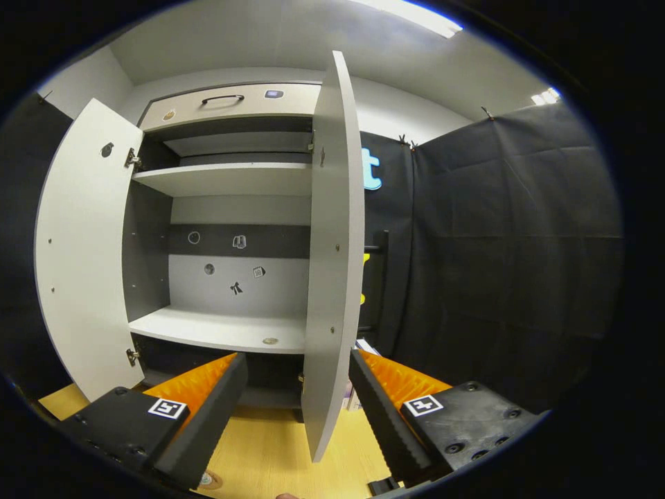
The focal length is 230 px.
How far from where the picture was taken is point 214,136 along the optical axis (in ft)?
1.67

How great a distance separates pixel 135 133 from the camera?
1.072ft

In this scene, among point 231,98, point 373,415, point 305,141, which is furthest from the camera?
point 305,141

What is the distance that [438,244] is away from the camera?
40.88 inches

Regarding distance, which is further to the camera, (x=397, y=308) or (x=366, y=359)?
(x=397, y=308)

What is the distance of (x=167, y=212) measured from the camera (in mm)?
607

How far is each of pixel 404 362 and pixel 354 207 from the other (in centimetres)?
124.1

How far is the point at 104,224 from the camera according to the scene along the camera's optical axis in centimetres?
29.1

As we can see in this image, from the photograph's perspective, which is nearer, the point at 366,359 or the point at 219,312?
the point at 366,359

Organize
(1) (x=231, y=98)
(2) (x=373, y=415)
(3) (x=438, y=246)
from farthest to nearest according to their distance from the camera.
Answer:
(3) (x=438, y=246) → (1) (x=231, y=98) → (2) (x=373, y=415)

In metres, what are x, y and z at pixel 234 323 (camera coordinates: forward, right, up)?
(0.582, -0.286, -0.252)

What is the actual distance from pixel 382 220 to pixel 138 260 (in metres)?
1.09

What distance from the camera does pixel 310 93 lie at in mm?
451

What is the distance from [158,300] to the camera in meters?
0.55

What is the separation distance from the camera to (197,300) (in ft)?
2.19

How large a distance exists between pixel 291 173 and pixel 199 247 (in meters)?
0.45

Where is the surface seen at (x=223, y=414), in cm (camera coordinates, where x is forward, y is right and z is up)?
(7.3, -5.0, -9.6)

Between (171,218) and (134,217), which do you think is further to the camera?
(171,218)

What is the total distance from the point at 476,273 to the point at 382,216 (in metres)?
0.59

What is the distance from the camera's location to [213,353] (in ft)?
2.02

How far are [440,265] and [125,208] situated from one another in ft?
4.11

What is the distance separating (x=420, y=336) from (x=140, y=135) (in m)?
1.49

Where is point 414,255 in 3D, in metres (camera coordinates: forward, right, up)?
(1.174, 0.458, -0.034)
